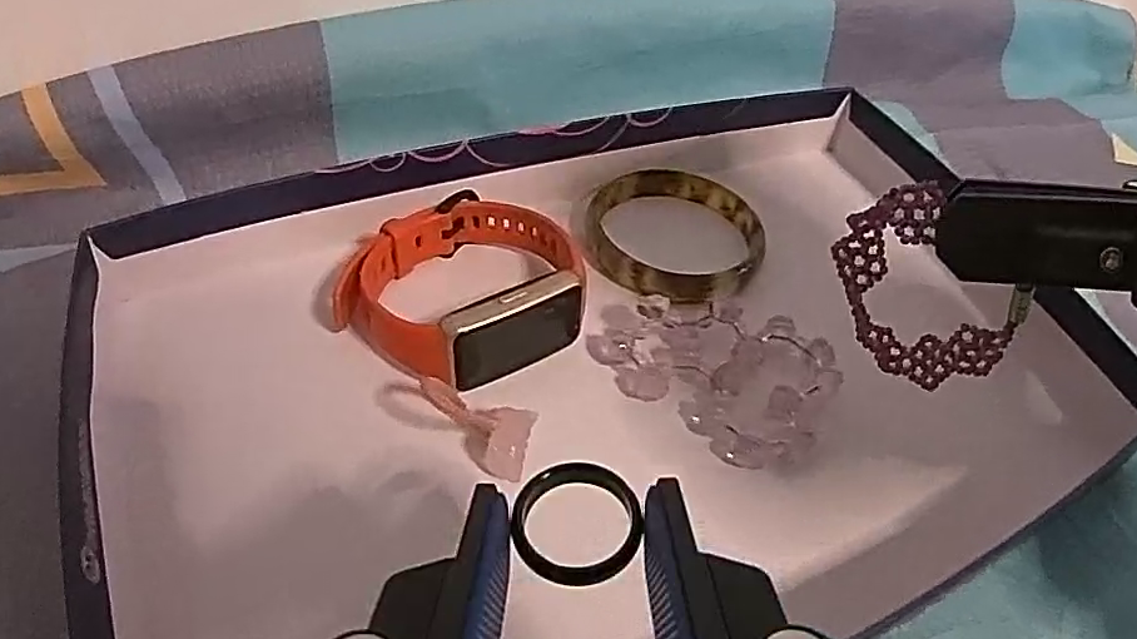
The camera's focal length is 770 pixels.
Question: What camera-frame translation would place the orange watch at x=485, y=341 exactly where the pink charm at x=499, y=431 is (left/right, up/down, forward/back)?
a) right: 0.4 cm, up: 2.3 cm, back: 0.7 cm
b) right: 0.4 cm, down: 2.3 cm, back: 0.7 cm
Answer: b

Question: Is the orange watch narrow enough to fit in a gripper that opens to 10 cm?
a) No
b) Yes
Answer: b

